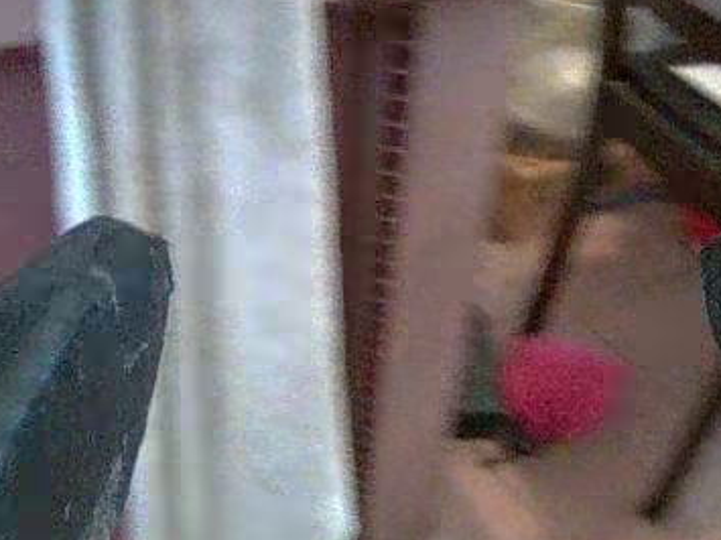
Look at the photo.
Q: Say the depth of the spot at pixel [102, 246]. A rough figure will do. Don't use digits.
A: Nine centimetres.
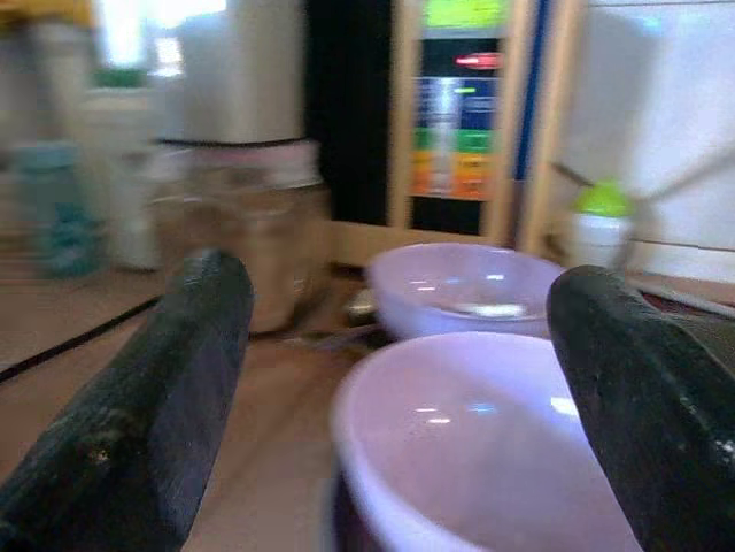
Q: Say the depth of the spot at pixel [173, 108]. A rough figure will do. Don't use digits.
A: Thirty-one centimetres.
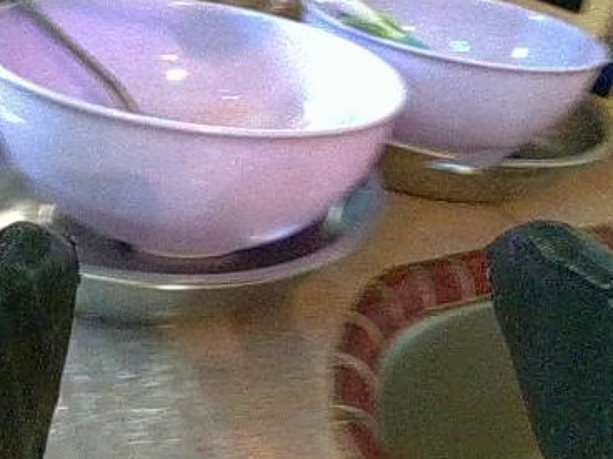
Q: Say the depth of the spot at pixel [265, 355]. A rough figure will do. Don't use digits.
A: Twenty centimetres.
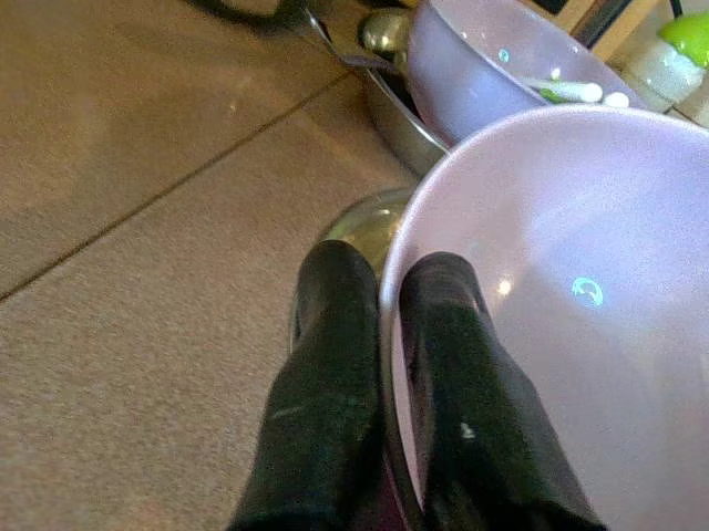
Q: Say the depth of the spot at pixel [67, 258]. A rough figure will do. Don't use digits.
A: Thirteen centimetres.
